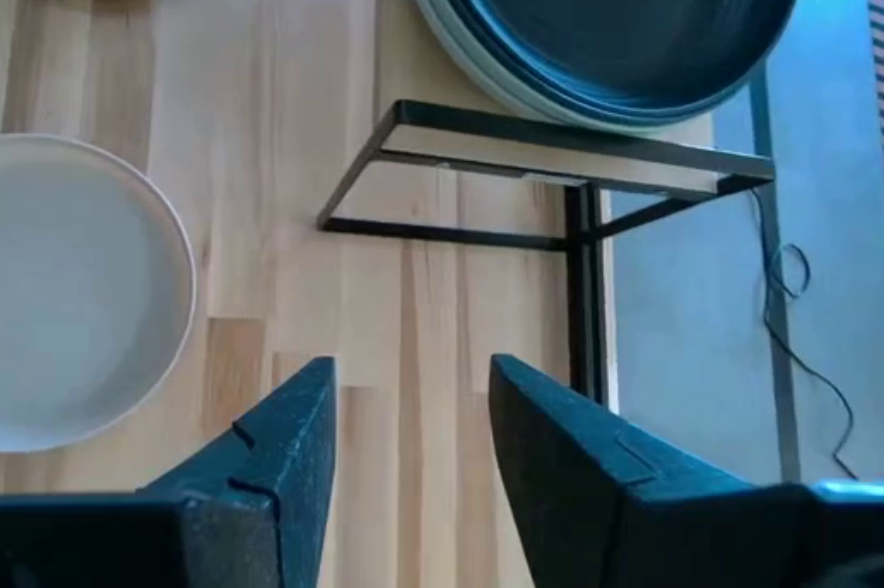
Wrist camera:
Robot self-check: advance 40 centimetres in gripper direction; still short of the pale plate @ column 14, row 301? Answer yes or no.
No
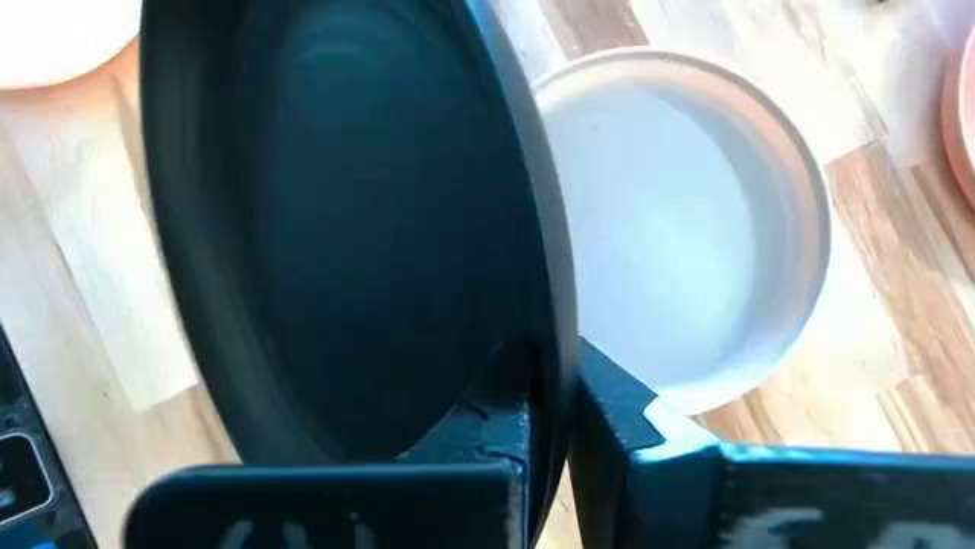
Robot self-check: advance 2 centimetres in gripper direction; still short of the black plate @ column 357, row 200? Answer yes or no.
Yes
